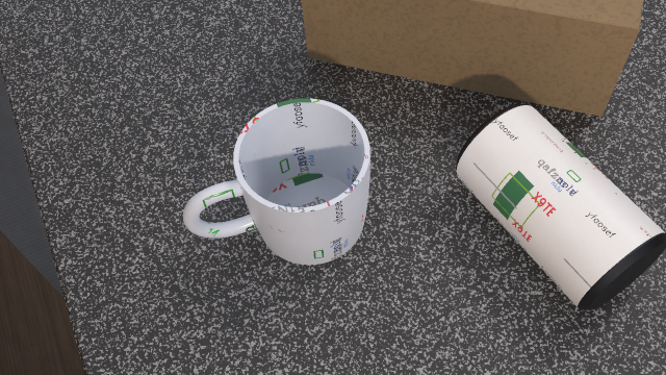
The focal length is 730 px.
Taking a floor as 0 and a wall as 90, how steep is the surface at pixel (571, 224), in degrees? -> Around 32°.
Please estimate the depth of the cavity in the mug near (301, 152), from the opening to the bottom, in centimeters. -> Around 7.5 cm.
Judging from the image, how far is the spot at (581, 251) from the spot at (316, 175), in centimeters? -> Around 18.7 cm.
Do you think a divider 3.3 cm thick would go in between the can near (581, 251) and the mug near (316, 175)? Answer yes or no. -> Yes.
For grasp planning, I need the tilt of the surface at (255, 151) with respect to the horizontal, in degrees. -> Around 88°.
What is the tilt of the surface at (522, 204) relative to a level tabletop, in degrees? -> Around 54°.
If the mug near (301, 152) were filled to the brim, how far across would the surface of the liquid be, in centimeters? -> Around 7.5 cm.
